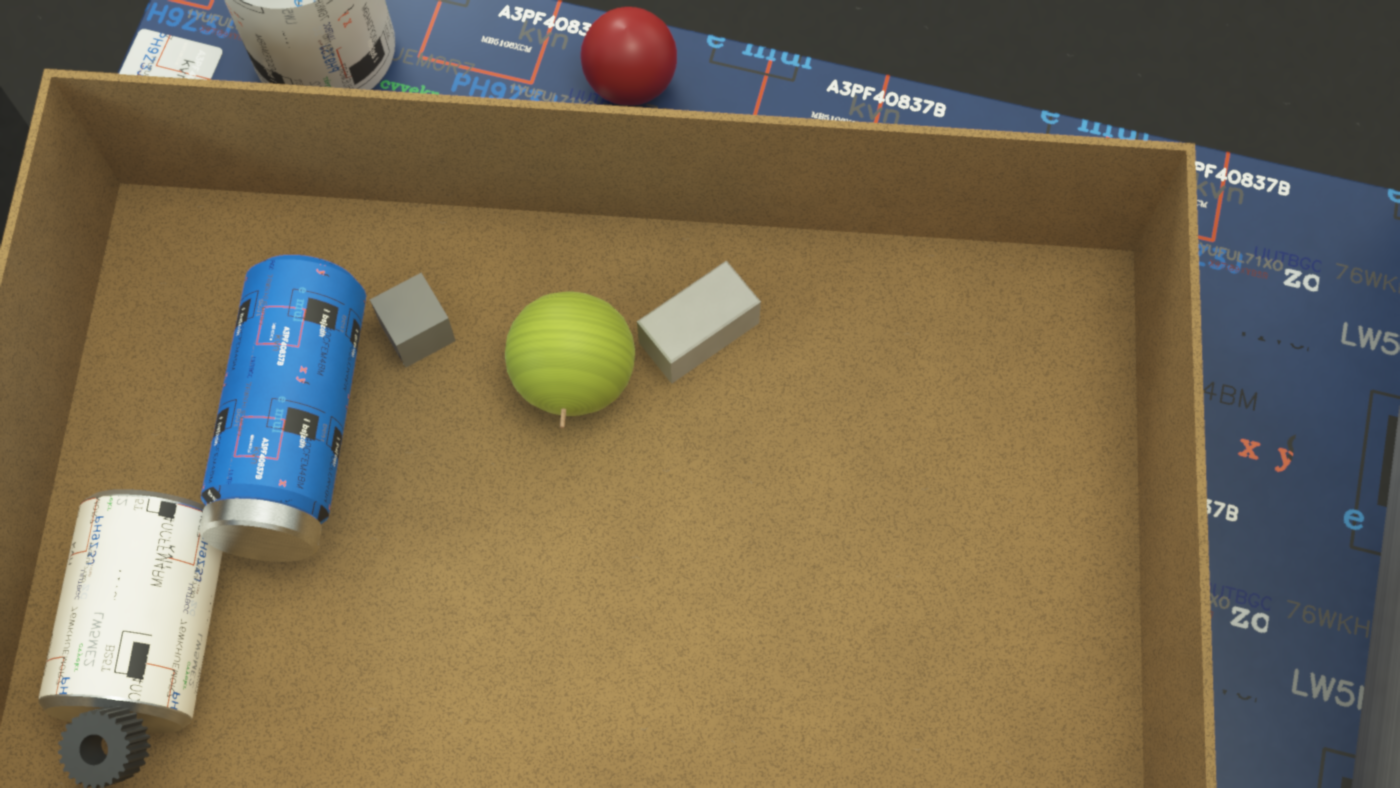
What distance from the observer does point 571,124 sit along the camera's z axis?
36.23 inches

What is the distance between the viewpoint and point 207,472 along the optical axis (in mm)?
879

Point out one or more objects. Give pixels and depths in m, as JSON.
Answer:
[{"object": "can", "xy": [133, 610], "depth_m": 0.856}, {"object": "jar", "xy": [282, 409], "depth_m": 0.878}]

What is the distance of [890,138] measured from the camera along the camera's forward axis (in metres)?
0.909

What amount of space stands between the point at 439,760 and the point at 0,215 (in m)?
0.812

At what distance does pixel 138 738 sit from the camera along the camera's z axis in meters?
0.825

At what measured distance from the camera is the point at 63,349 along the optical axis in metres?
0.956

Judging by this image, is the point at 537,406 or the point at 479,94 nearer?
the point at 537,406

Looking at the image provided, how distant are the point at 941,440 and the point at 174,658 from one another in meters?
0.419

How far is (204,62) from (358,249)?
16.3cm

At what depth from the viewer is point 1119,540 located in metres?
0.944

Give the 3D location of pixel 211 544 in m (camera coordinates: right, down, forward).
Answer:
(-0.248, 0.076, 0.888)

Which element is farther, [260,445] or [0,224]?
[0,224]

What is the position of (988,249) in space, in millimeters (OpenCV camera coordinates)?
(166, -83, 1008)

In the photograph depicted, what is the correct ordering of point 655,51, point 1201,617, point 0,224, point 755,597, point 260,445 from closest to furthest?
point 1201,617
point 260,445
point 755,597
point 655,51
point 0,224

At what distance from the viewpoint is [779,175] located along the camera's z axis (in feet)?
3.133

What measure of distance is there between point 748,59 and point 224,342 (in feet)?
1.154

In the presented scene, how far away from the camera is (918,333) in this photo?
988 millimetres
